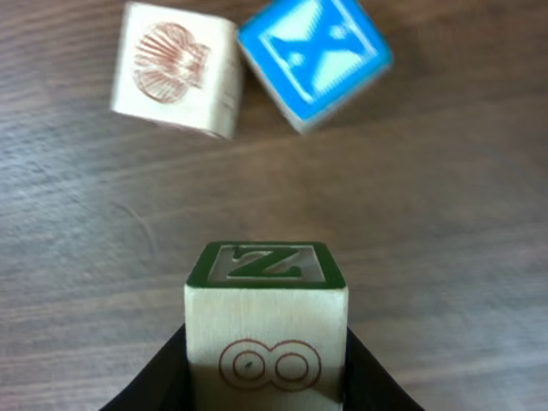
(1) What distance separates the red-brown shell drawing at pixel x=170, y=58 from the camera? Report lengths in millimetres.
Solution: Approximately 100 mm
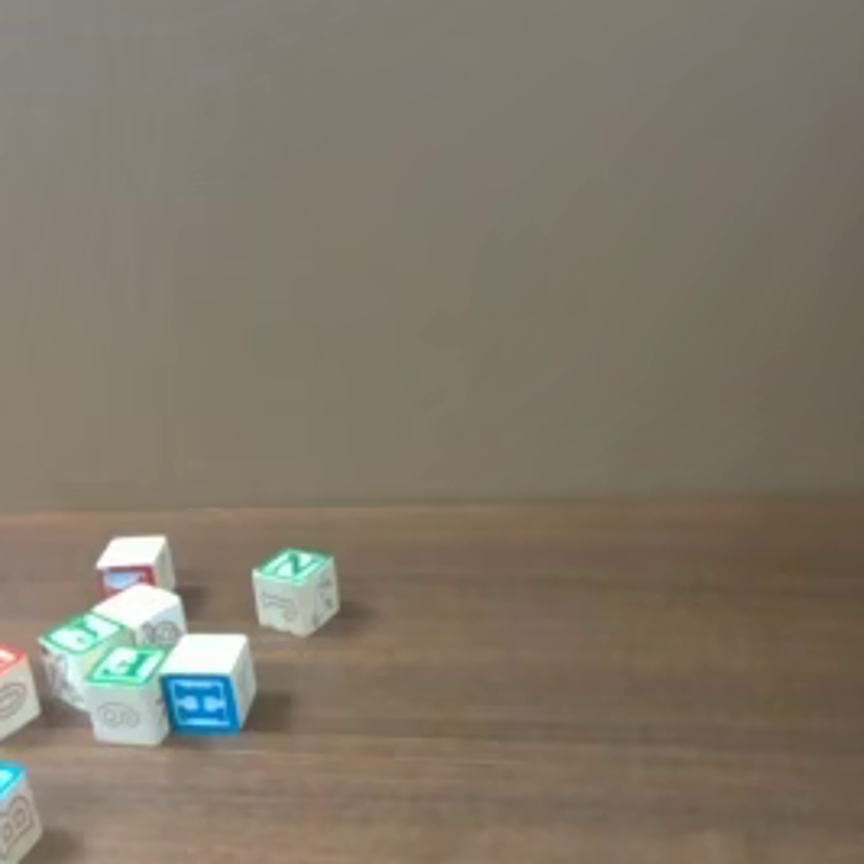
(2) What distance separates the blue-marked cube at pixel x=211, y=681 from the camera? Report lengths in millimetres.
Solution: Approximately 427 mm
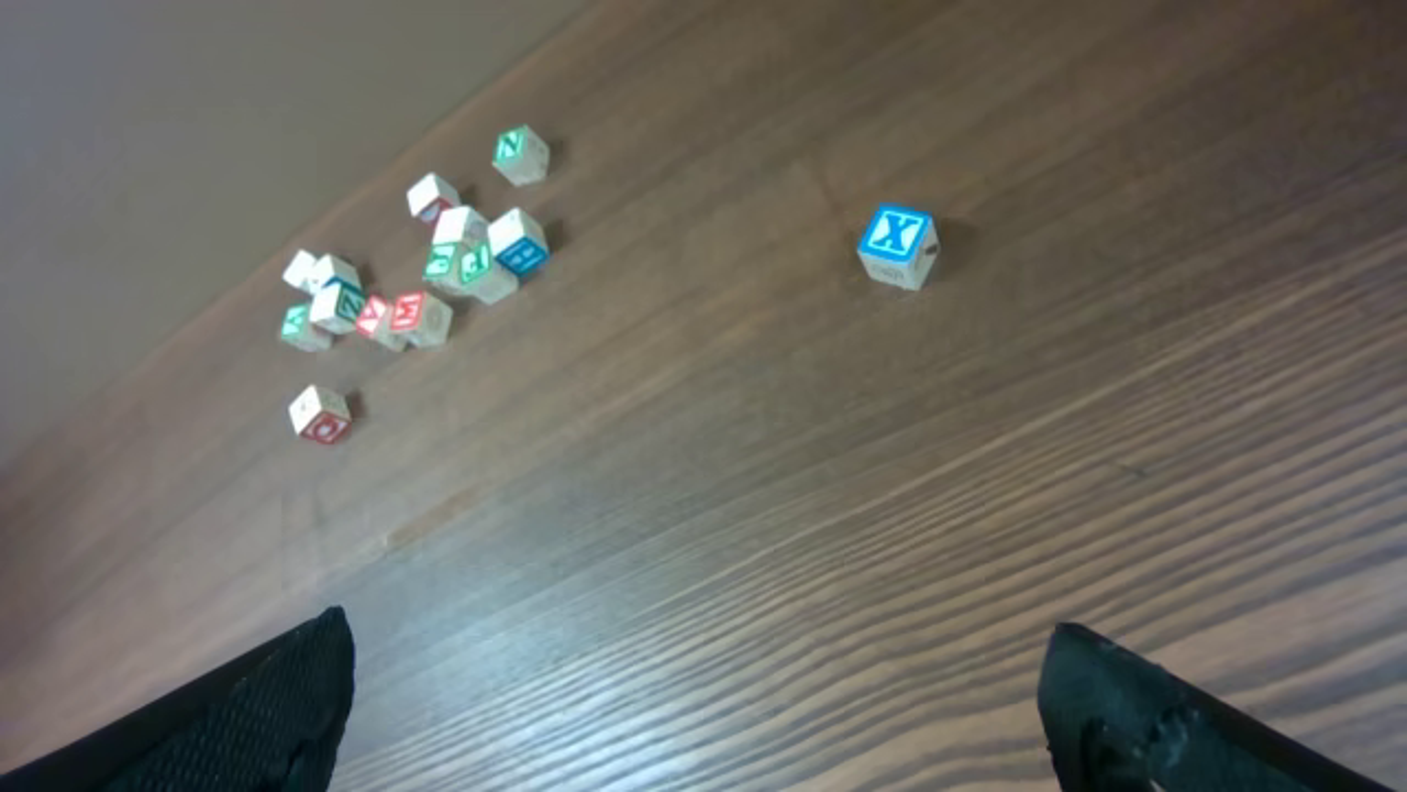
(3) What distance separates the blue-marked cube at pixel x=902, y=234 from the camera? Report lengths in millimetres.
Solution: Approximately 365 mm
